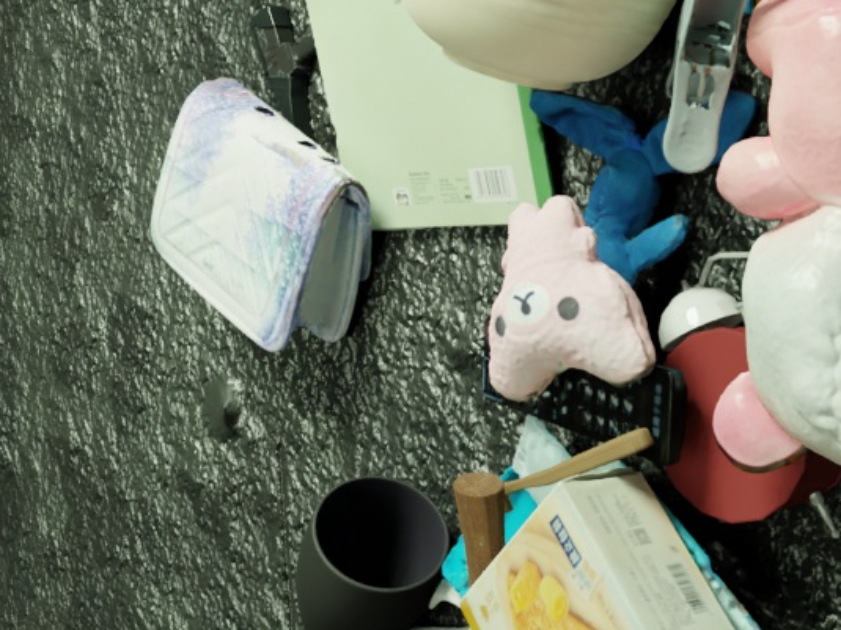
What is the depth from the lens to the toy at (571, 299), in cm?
68.8
